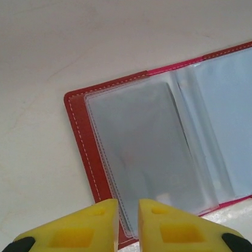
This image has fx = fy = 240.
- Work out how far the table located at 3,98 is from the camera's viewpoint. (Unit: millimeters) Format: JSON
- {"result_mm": 155}
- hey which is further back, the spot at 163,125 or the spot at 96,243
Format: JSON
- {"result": "spot at 163,125"}
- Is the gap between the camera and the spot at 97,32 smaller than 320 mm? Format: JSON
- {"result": true}
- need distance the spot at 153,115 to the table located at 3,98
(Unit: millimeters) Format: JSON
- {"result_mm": 100}
